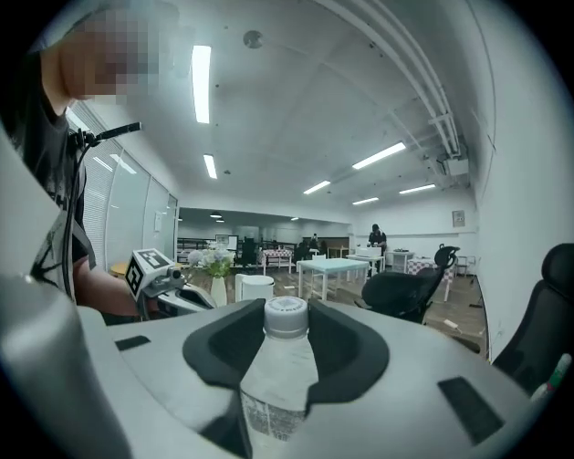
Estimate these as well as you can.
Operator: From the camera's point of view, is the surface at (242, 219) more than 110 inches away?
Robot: Yep.
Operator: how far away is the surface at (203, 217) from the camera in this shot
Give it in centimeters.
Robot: Roughly 554.9 centimeters.
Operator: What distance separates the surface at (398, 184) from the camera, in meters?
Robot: It's 4.464 meters away.
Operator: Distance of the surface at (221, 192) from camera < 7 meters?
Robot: Yep.
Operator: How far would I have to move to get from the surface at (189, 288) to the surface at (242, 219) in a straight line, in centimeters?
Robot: The distance is about 599.6 centimeters.
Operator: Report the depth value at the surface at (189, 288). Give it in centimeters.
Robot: Close to 22.8 centimeters.
